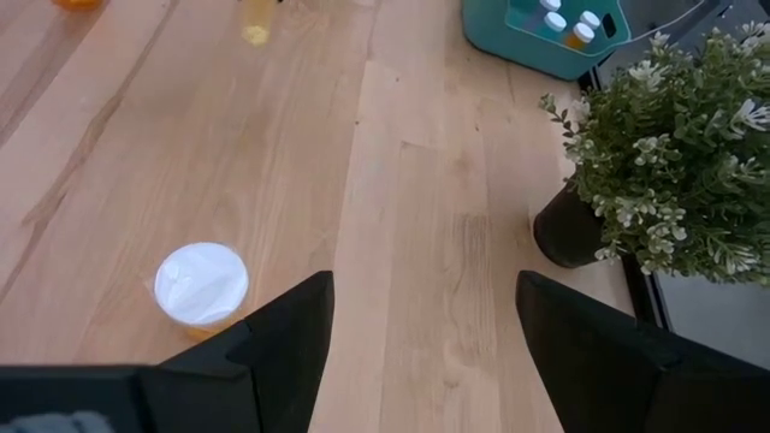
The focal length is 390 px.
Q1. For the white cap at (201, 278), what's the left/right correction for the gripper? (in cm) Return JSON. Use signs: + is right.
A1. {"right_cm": -10.7}

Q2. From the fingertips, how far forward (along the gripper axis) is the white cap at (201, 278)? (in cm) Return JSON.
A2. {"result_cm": 8.2}

